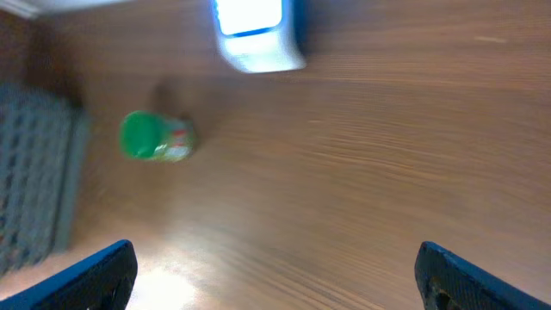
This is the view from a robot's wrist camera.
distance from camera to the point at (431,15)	29.7 cm
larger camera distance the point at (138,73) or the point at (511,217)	the point at (138,73)
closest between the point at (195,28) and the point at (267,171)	the point at (267,171)
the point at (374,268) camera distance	30.4 cm
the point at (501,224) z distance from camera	25.4 cm
